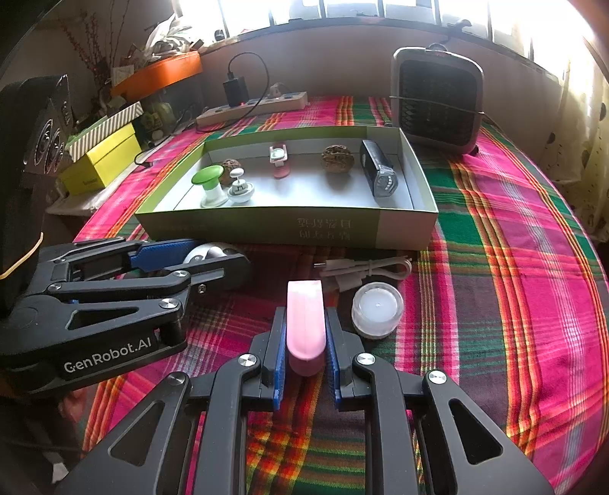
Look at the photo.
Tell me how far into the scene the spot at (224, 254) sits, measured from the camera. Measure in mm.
About 138 mm from the camera.
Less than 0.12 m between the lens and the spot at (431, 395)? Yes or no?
yes
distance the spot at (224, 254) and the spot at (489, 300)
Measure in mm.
It's about 175 mm.
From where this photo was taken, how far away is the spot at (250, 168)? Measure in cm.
Looks like 25.7 cm.
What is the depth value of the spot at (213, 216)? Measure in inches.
Somewhere near 6.2 in.
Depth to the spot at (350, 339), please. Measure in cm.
Estimated at 9.3 cm.
